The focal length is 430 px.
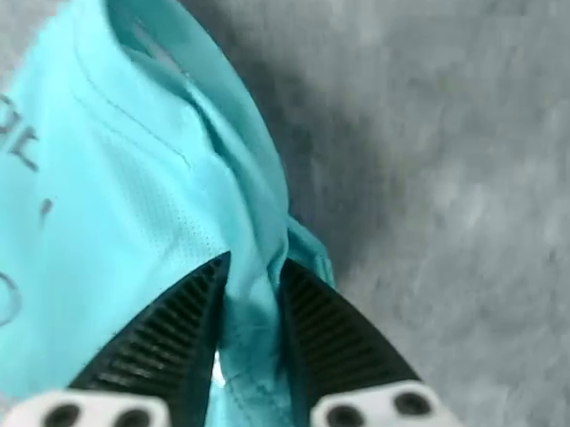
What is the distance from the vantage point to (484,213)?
0.485 ft

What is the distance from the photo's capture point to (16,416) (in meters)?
0.071

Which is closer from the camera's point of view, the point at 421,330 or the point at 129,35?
the point at 129,35

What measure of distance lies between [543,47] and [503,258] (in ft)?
0.225

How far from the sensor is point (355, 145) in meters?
0.150

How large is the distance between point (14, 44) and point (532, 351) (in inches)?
8.73

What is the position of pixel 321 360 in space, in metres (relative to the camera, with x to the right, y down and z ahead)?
(0.008, 0.030, 0.090)

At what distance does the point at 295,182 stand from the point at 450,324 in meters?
0.077

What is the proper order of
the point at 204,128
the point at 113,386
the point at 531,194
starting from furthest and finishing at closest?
the point at 531,194 → the point at 204,128 → the point at 113,386

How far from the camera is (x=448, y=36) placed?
0.136m

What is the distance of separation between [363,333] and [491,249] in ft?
0.255

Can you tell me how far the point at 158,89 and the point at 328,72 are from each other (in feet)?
0.187

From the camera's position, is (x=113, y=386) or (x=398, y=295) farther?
(x=398, y=295)

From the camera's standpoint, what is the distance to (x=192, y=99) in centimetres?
12.4

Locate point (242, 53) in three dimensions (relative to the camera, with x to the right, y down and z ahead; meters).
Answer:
(-0.015, -0.055, 0.148)

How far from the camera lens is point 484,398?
0.541 feet

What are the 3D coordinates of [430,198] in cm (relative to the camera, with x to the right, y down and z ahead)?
(5.0, -0.5, 15.0)

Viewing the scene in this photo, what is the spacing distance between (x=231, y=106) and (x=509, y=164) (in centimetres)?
9.2

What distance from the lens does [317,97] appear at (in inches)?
5.83

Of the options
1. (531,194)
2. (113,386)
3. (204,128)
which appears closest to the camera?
(113,386)

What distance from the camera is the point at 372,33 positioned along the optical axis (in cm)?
13.9

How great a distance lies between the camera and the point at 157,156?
131 millimetres

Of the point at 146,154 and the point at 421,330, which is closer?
the point at 146,154
